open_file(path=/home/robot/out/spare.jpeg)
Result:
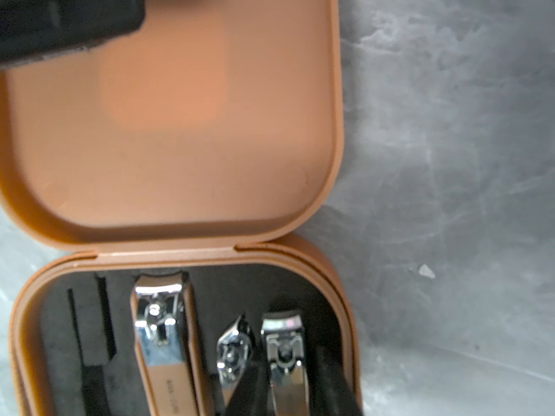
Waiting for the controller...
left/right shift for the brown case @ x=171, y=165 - left: 3.5 centimeters
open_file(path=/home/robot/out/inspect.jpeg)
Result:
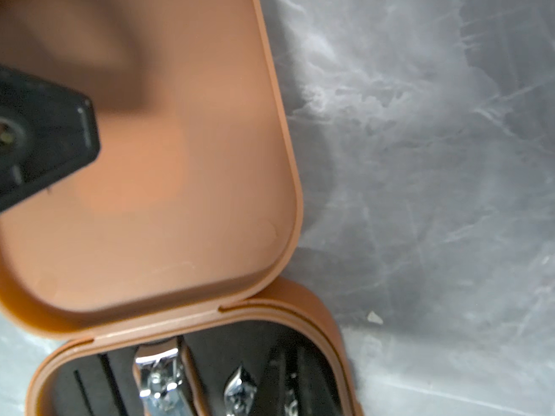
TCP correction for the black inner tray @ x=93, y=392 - left: 6.6 centimeters and down: 1.3 centimeters
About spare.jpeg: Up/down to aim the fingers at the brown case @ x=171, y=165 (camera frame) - up
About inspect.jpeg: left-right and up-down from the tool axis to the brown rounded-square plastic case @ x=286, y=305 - right: 0.2 centimeters and up: 1.9 centimeters
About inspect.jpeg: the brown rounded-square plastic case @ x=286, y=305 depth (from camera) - 9.2 centimeters
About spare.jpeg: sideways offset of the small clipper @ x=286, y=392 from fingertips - right: 0.2 centimeters
